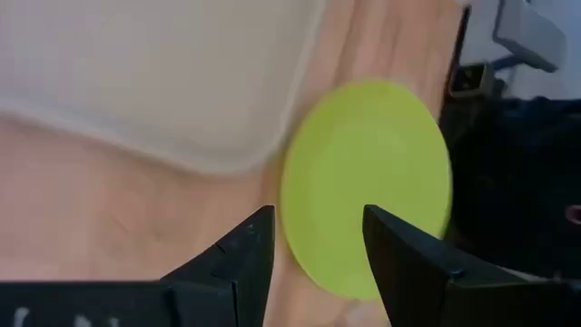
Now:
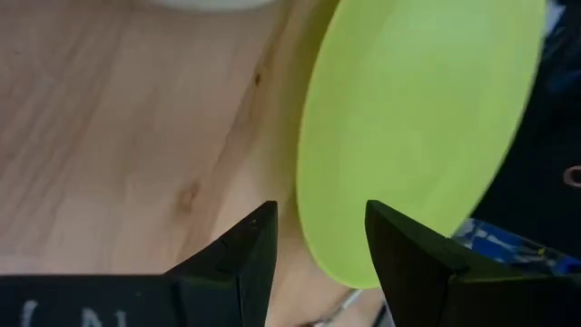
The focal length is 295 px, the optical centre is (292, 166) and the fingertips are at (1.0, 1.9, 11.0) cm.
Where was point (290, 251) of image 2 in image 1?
[293, 277]
